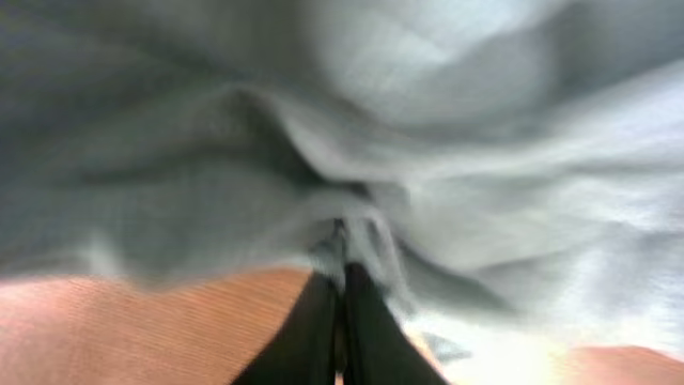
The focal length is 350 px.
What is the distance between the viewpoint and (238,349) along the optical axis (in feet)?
0.43

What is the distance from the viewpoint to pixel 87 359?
0.14m

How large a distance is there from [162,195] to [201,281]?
0.110ft

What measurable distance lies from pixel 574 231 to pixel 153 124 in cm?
14.1

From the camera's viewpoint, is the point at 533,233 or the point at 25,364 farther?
the point at 25,364

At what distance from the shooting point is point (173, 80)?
0.326 ft

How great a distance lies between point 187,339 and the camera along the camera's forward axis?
0.13 meters

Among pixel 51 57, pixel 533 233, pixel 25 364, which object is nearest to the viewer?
pixel 51 57

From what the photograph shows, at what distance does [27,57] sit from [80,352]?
10.9 cm

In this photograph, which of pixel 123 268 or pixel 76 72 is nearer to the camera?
pixel 76 72

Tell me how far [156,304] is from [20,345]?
0.200ft

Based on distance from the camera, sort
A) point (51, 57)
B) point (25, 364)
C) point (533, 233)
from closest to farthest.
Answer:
point (51, 57)
point (533, 233)
point (25, 364)

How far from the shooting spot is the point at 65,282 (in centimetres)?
12.5

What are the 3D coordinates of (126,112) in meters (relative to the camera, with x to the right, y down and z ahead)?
(-0.064, -0.023, 0.103)

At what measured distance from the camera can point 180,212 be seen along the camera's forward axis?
11.3cm

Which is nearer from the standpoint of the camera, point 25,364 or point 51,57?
point 51,57

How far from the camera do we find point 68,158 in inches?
4.24

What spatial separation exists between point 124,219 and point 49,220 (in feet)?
0.08

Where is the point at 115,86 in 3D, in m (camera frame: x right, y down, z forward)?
(-0.065, -0.031, 0.100)

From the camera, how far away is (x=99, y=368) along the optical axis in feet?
0.45

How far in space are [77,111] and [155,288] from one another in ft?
0.21

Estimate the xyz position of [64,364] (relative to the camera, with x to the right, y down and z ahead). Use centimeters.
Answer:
(-11.0, 6.9, 13.7)

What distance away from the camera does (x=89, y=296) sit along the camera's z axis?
12.7 centimetres
